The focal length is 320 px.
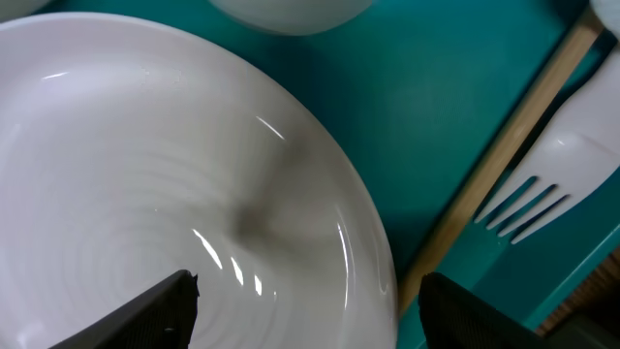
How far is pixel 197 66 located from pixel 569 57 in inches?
4.35

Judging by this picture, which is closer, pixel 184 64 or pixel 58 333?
pixel 184 64

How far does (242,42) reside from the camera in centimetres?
10.4

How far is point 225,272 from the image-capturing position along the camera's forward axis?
0.373 ft

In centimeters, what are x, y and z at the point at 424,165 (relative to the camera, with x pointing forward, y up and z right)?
(10.7, 0.3, 4.0)

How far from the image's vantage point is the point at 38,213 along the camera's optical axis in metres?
0.12

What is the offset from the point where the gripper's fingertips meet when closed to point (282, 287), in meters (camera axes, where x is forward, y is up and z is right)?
(0.017, -0.006, -0.009)

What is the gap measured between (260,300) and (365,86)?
0.276 ft

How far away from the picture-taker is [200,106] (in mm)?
97

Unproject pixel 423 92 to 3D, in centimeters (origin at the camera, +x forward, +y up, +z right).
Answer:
(10.2, 2.6, 3.8)

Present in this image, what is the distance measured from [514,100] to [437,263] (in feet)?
0.20

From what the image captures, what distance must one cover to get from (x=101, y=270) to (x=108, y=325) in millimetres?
72

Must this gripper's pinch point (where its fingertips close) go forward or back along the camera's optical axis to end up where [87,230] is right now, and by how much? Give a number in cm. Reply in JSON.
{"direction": "forward", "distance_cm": 2.2}

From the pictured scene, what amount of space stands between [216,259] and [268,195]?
1.27 inches

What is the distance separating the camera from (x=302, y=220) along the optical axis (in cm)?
10.4

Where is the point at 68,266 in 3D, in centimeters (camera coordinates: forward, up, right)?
(12.1, -3.6, -9.3)

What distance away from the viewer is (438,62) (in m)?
0.10

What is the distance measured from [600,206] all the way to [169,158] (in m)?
0.14

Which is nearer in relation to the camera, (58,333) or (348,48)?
(348,48)

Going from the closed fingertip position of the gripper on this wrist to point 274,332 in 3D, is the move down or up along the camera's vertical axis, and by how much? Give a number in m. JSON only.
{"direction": "down", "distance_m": 0.024}

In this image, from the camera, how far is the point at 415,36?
98 millimetres

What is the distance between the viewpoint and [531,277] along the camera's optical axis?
10.5cm

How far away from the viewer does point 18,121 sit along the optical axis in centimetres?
10.3

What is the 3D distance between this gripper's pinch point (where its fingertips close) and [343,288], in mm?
17
